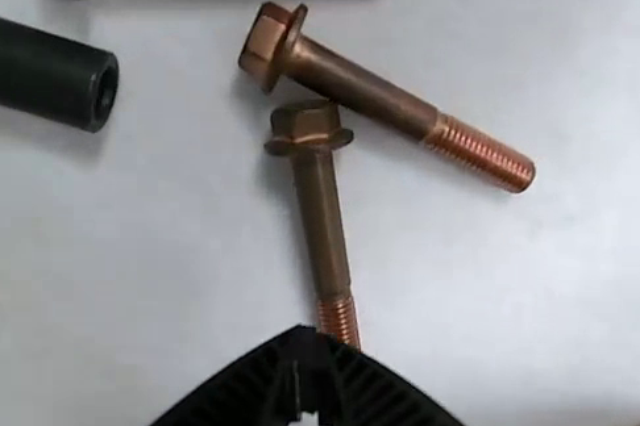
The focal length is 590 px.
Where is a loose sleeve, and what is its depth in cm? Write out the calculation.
Pixel: (20, 65)
Edges: (6, 107), (30, 26)
Size in pixels = √((30 − 6)² + (107 − 26)²) = 84 px
Actual size ≈ 1.8 cm
Distance from the camera = focal length × actual size / size in pixels = 590 × 1.8 / 84 = 12.6 cm
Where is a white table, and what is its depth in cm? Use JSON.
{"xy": [610, 62], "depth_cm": 14.8}
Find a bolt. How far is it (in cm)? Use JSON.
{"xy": [320, 228], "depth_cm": 14.6}
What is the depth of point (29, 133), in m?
0.144
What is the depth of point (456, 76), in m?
0.147
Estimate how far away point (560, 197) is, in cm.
15.7
